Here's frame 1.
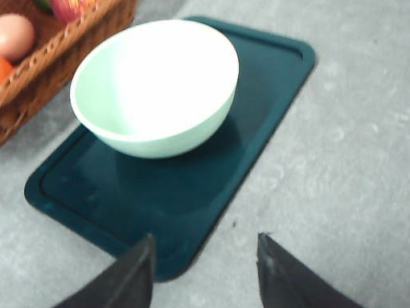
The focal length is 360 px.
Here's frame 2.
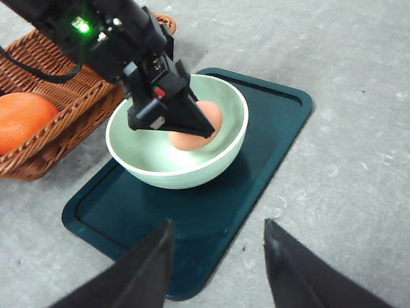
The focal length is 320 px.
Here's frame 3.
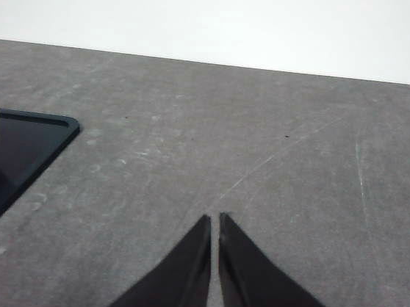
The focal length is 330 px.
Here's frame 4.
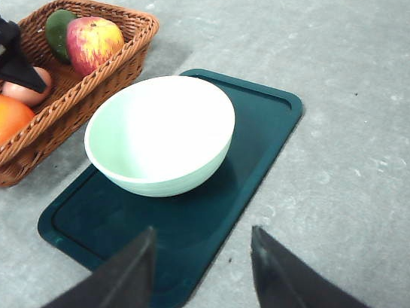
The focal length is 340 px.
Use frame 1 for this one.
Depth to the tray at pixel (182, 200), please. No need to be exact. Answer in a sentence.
In camera coordinates, the tray at pixel (182, 200) has a depth of 29 centimetres.
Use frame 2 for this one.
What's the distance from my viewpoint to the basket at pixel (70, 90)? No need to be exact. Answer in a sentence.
The camera is separated from the basket at pixel (70, 90) by 45 centimetres.
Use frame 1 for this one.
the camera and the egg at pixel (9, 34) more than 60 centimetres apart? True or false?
False
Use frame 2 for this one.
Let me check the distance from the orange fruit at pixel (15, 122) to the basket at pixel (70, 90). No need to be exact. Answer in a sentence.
The vector from the orange fruit at pixel (15, 122) to the basket at pixel (70, 90) has a length of 14 centimetres.
